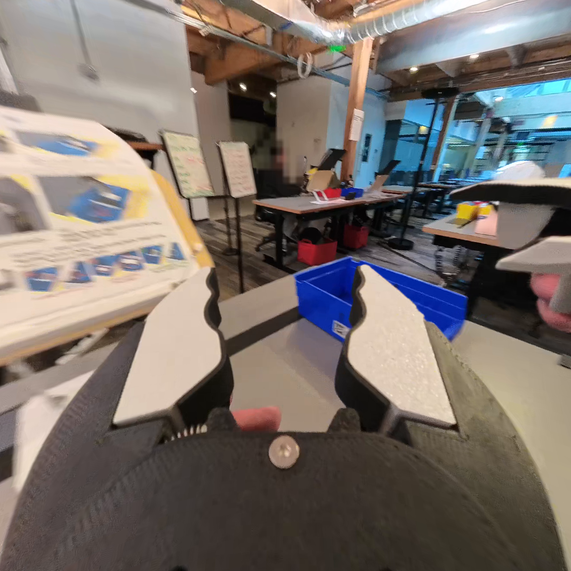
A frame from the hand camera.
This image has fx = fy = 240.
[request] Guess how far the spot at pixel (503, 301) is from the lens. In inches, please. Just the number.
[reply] 91
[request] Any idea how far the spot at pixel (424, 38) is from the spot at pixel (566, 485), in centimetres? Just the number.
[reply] 492
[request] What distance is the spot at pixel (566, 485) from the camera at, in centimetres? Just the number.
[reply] 28
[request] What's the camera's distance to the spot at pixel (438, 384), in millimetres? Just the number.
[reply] 66
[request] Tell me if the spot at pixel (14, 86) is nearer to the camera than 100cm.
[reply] no
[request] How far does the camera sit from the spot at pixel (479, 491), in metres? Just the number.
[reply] 0.05
